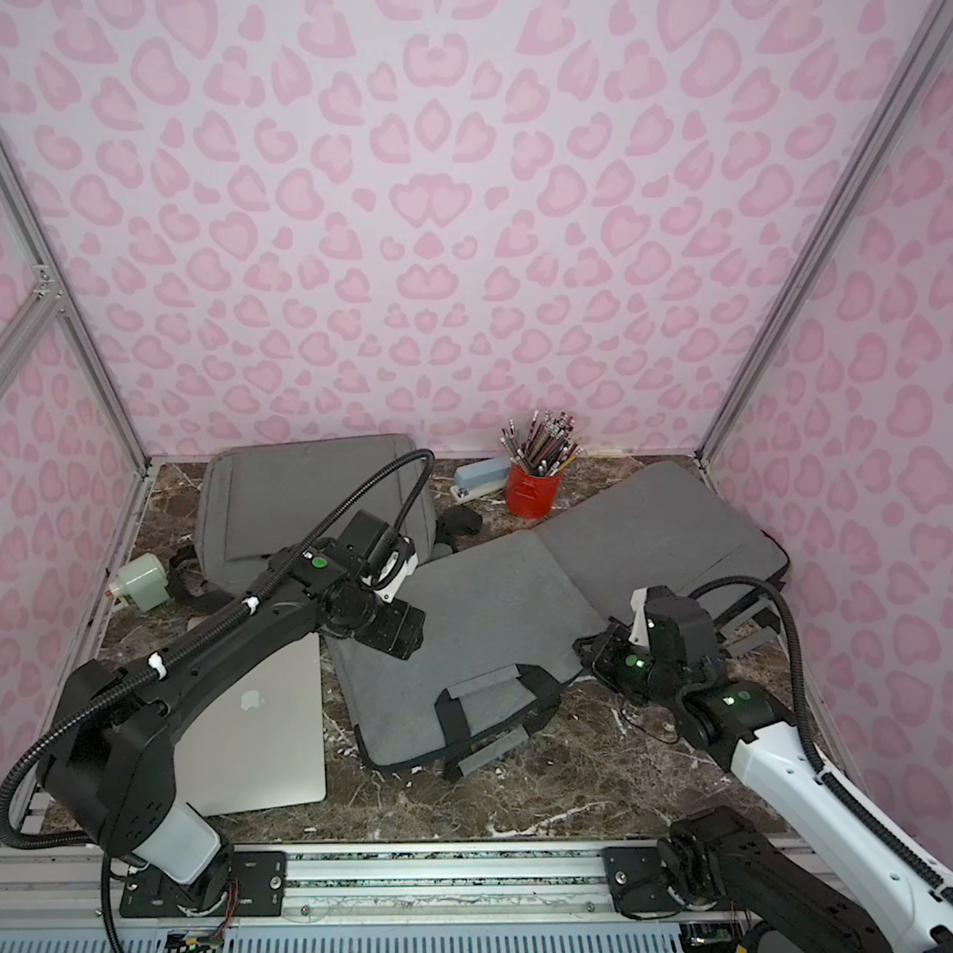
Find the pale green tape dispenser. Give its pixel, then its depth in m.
(142, 579), 0.961 m
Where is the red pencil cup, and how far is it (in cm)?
(529, 496), 108.4 cm
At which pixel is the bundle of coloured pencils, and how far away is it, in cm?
(549, 445), 104.5 cm
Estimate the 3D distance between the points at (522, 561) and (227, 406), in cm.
64.2
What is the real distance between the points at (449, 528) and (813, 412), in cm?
62.8
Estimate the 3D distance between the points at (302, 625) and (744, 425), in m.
1.017
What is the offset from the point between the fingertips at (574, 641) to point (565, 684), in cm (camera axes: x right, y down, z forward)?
-2.0, 5.3, -2.6
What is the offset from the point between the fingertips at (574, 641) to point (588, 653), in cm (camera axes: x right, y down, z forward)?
-1.2, -0.7, -9.5
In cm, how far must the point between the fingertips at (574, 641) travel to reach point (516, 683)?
10.1
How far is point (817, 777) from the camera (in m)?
0.506
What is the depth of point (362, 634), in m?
0.728
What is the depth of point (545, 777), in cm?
83.5
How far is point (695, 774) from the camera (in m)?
0.836
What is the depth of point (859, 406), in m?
0.884
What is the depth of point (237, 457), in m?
1.155
